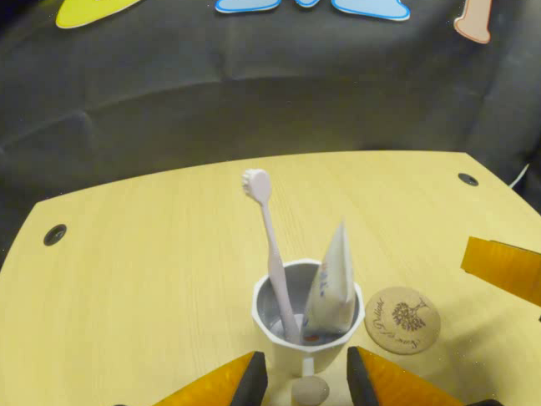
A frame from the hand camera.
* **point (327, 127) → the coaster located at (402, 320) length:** 17.6 in
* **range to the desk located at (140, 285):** 11.5 in
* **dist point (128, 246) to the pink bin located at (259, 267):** No pink bin in view
